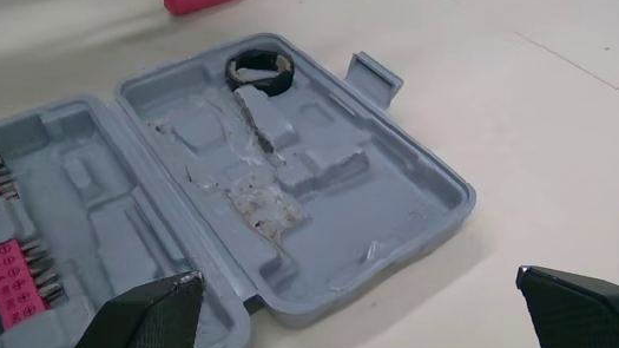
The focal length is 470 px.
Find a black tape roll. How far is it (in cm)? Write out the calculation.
Location: (256, 59)
Edges: (226, 66), (292, 77)
Apparent size = √((292 − 226)² + (77 − 66)²) = 67 px
Real size ≈ 4.5 cm
Distance from the camera = focal length × real size / apparent size = 470 × 4.5 / 67 = 31.6 cm
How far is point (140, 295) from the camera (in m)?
0.080
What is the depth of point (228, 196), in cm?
24.2
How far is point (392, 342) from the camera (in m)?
0.210
